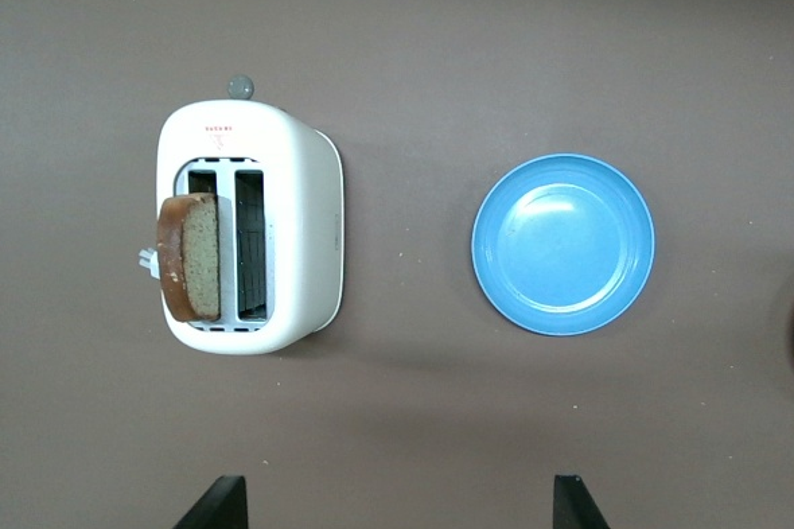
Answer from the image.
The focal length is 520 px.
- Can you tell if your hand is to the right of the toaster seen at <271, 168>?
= Yes
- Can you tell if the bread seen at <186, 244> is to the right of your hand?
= No
